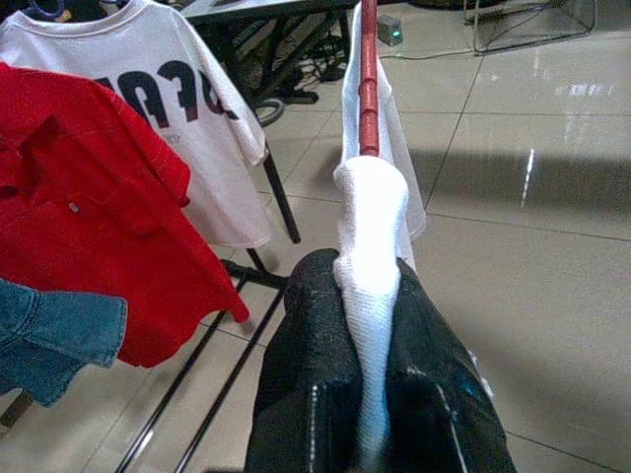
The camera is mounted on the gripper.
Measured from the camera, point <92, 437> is 101.9cm away.
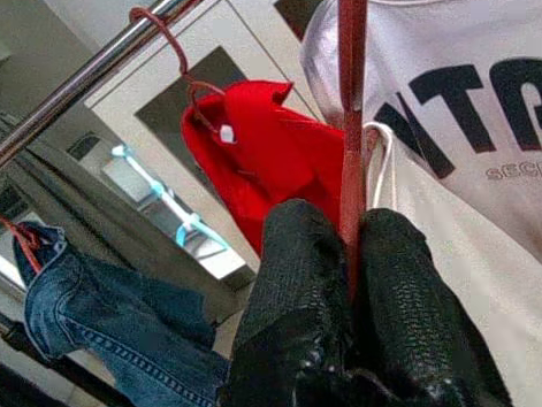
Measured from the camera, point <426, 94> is 41.4cm away.
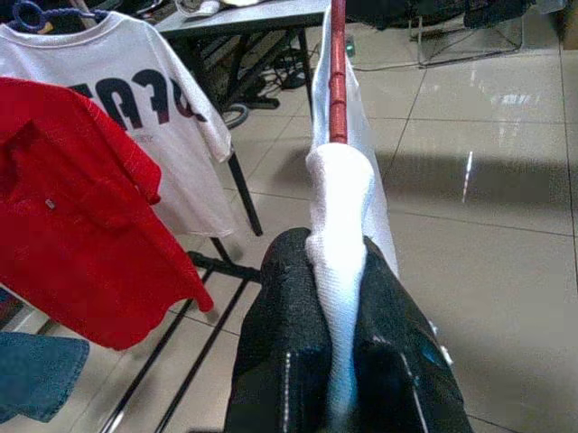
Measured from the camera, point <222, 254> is 113.7cm away.
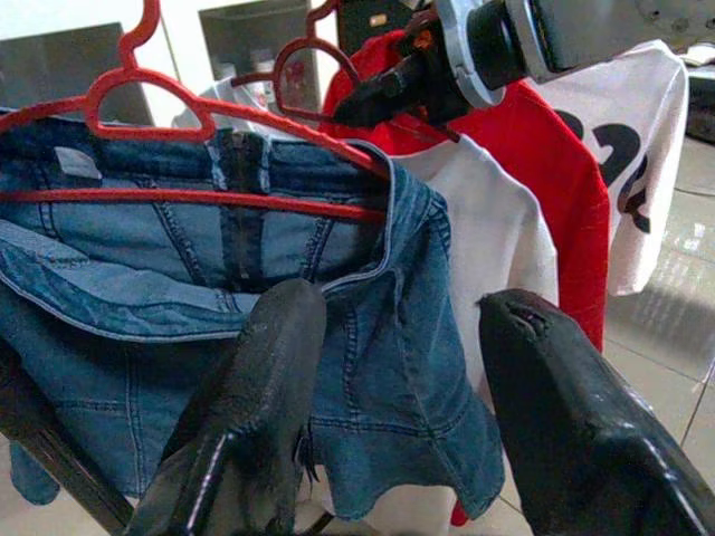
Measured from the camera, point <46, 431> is 27.5cm away.
